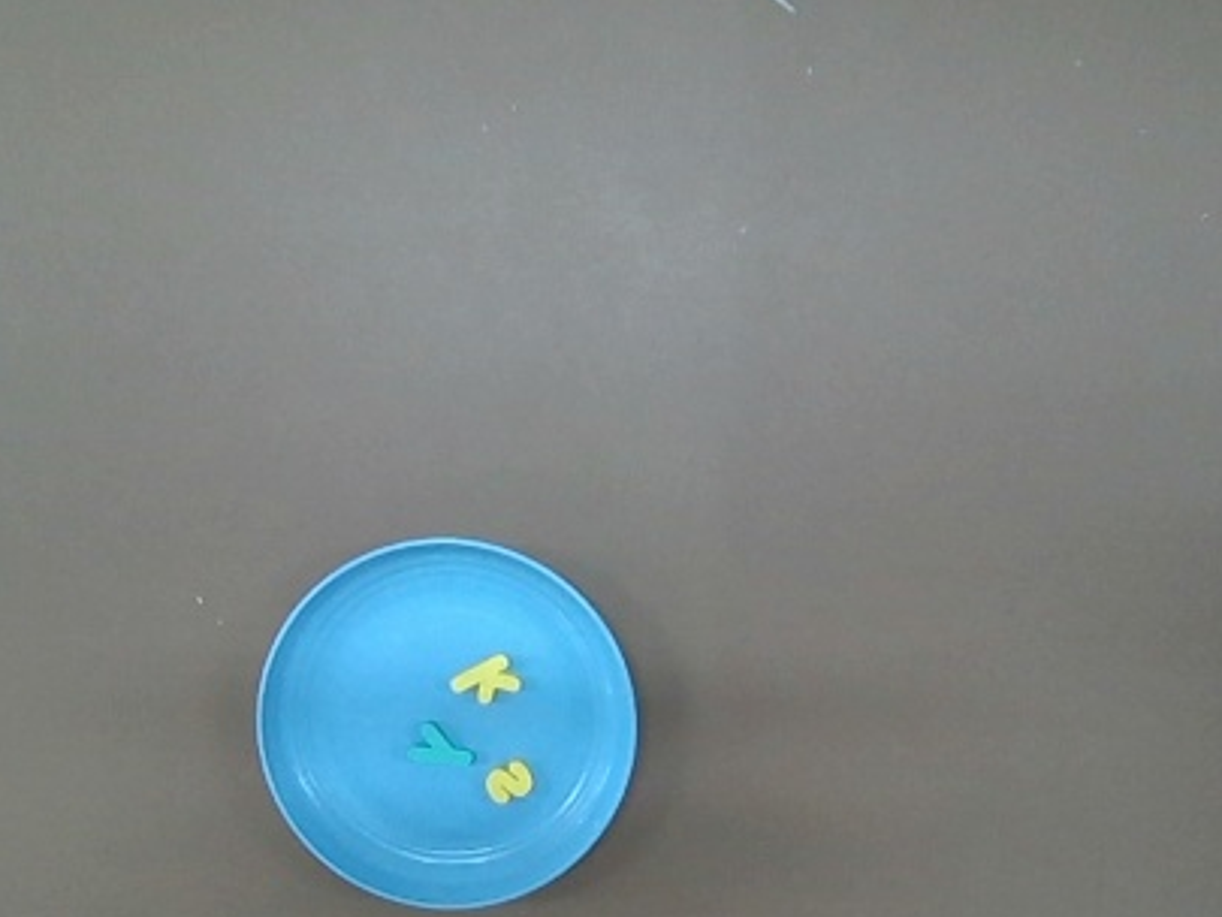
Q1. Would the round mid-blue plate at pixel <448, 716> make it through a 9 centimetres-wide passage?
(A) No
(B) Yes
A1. (A) No

